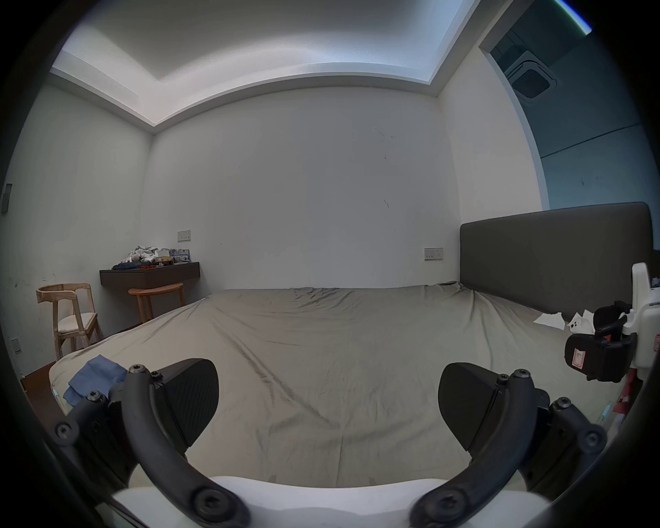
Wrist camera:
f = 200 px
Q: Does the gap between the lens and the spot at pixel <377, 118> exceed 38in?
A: yep
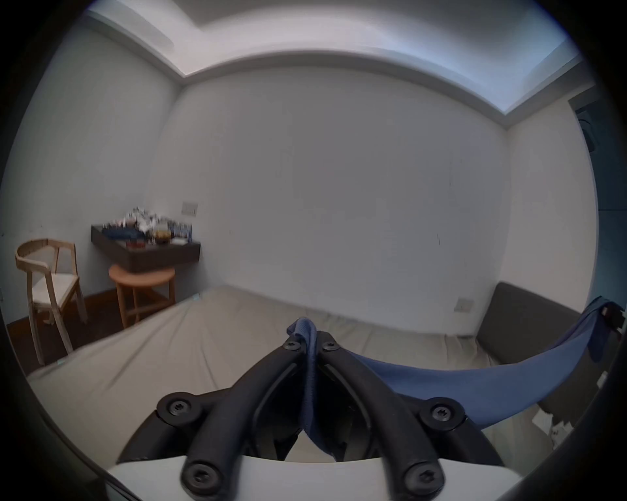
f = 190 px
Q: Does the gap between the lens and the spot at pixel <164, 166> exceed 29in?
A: yep
